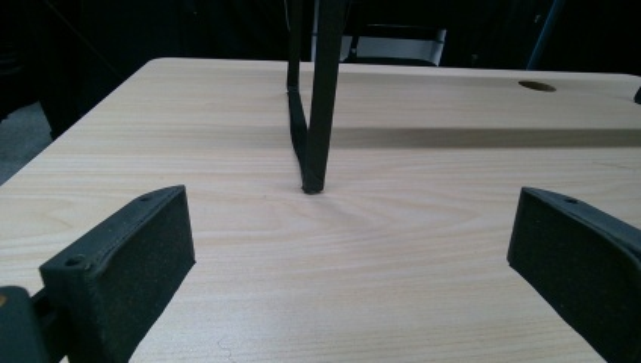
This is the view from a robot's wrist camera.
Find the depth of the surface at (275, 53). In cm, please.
Roughly 220.9 cm
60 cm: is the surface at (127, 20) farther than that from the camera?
Yes
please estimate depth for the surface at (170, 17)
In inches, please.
Roughly 52.2 in
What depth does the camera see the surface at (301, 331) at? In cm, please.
Roughly 18.8 cm
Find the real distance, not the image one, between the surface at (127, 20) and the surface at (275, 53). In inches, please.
Roughly 41.3 in
